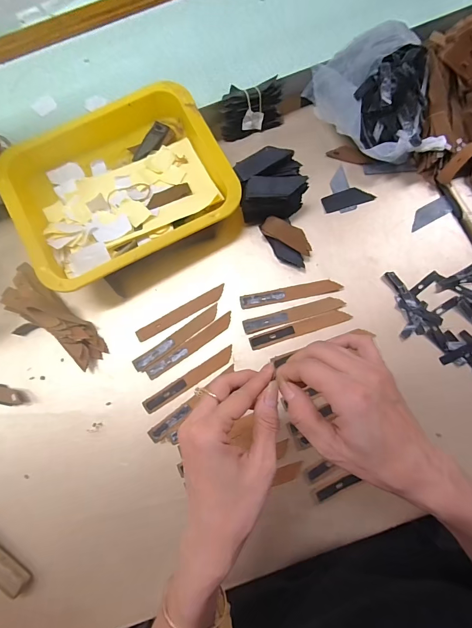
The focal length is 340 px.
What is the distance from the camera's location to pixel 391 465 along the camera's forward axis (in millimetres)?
220

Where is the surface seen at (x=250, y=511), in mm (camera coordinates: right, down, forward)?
(10, 133, 227)

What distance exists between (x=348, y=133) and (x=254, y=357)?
1.024 ft

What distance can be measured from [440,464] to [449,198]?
13.77 inches

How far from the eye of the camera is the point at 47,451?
0.406 m

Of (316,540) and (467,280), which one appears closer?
(316,540)

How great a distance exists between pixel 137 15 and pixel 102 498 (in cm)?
66.4

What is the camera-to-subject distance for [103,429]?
0.406m

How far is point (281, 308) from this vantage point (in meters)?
0.418

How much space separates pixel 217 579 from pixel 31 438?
11.73 inches

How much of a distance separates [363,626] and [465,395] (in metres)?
0.257

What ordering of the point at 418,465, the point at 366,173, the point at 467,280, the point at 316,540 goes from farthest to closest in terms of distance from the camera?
the point at 366,173, the point at 467,280, the point at 316,540, the point at 418,465

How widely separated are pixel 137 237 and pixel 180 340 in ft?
0.449

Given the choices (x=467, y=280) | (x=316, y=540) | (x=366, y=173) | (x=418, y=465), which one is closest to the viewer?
(x=418, y=465)

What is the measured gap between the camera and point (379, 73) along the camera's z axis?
1.293 ft

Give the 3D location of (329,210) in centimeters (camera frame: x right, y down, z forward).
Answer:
(12.3, -13.6, 44.2)

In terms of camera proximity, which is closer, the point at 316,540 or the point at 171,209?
the point at 316,540

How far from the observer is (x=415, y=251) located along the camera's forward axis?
1.379 feet

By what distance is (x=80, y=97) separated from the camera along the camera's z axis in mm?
472

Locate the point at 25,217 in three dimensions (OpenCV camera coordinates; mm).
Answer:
(-246, -113, 393)

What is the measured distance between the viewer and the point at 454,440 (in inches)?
14.58

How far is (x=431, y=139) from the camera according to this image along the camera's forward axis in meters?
0.399

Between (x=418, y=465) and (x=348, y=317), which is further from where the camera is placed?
(x=348, y=317)
